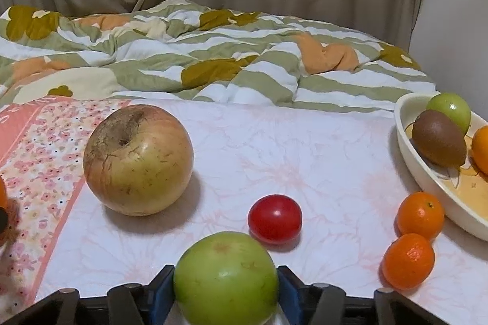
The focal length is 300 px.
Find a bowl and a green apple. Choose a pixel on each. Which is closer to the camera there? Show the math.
Bowl: pixel (464, 192), depth ~ 21.2 cm
Green apple: pixel (225, 279), depth ~ 11.2 cm
Depths: 11.2 < 21.2
Closer to the camera: green apple
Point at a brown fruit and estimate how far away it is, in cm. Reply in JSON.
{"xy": [438, 139], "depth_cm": 21.1}
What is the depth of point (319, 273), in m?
0.173
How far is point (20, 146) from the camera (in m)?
0.247
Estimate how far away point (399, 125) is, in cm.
21.9
